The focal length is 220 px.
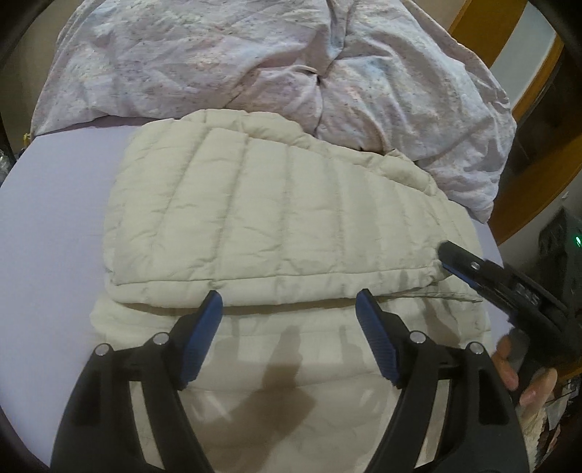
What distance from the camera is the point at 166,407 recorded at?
4.2 centimetres

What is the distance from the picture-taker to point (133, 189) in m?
0.161

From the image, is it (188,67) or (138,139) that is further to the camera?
(188,67)

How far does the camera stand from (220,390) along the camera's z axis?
0.126 m

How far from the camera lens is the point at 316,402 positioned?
138mm

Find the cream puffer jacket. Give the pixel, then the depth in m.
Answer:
(284, 218), 0.179 m

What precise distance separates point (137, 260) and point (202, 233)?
53mm

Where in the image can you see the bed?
(55, 204)

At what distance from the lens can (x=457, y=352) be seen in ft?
0.207

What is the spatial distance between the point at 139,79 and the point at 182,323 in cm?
34.6

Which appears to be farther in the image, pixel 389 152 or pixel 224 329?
pixel 389 152

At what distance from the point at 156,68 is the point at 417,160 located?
48.9cm

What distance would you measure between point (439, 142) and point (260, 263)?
40.9cm

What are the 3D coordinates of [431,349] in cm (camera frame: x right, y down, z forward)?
(5.3, 4.2, 6.4)

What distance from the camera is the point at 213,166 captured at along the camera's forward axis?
189 millimetres

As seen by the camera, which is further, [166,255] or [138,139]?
[138,139]

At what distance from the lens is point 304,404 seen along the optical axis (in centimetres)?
13.6

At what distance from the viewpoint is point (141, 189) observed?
160 mm

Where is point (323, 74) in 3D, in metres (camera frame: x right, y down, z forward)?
(0.057, -0.280, 0.305)
